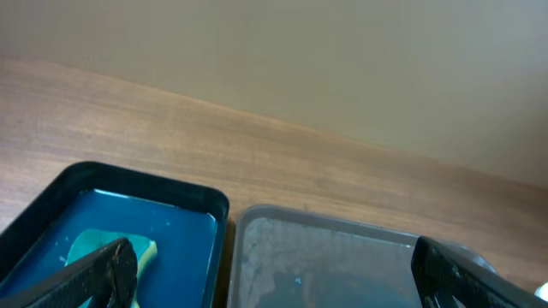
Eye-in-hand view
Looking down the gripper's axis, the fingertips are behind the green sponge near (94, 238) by 0.126 meters.
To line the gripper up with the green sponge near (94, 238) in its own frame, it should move 0.168 meters to the left and 0.112 meters down.
